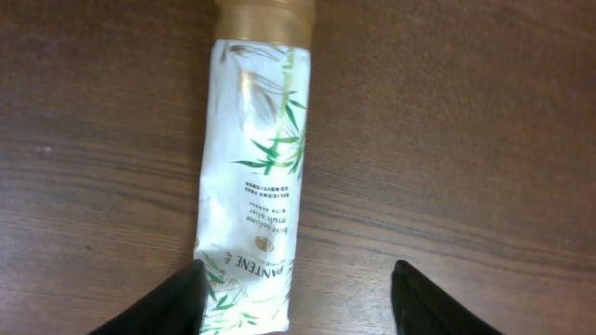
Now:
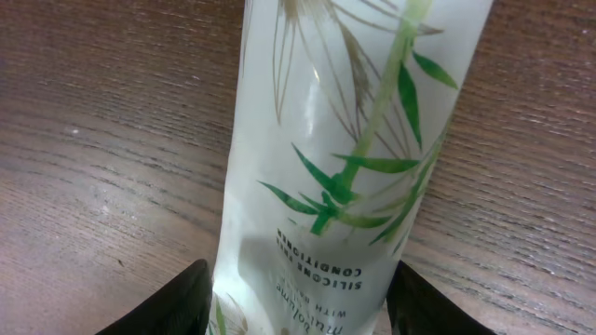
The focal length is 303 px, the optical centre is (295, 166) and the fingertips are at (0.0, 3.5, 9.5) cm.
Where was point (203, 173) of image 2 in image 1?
[164, 169]
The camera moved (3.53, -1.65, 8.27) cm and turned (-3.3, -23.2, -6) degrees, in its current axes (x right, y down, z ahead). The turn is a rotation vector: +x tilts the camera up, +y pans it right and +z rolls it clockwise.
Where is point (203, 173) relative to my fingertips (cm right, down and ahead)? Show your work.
Same point in image 1: (164, 169)
Lens distortion: small
With the camera's turn undone = (164, 169) rotated by (3.3, 23.2, 6) degrees = (295, 145)
Parallax in x = 295 - 203 = 92 px
Pixels from centre = 295 - 295 = 0 px
Depth = (focal length * move right - pixels from centre * move ahead) / parallax = (303 * 3.53 - 0 * 8.27) / 92 = (1069.59 - 0) / 92 = 1069.59 / 92 = 11.6 cm
Right of the camera = (x - centre x) * depth / focal length = (203 - 295) * 11.6 / 303 = -3.5 cm
Down from the camera = (y - centre y) * depth / focal length = (173 - 166) * 11.6 / 303 = 0.3 cm
From the fingertips = (right, down, depth) - fingertips = (-3.5, 0.3, 11.6) - (0.0, 3.5, 9.5) = (-3.5, -3.2, 2.1) cm
Between the fingers? no
